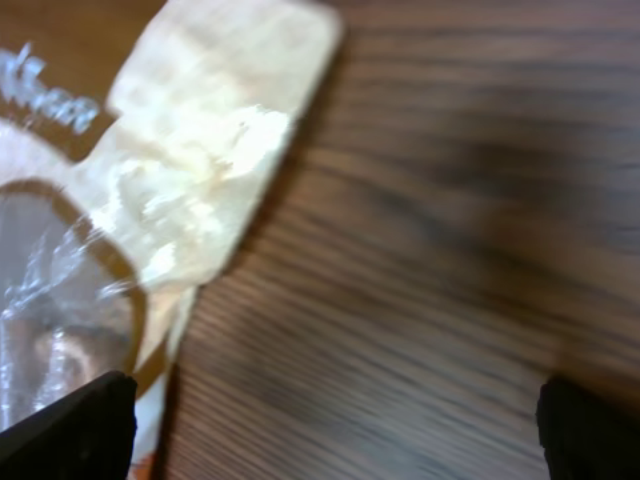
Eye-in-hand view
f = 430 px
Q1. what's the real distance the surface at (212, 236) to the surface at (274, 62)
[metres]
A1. I'd say 0.047 m.

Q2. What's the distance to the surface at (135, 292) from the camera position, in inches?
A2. The depth is 5.1 in.

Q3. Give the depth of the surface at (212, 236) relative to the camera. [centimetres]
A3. Estimated at 11.8 cm.

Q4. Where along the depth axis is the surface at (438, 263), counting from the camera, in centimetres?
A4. 11.1 cm from the camera.

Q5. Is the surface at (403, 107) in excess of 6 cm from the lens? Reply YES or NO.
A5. YES.

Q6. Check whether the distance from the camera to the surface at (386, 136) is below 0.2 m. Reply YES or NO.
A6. YES.

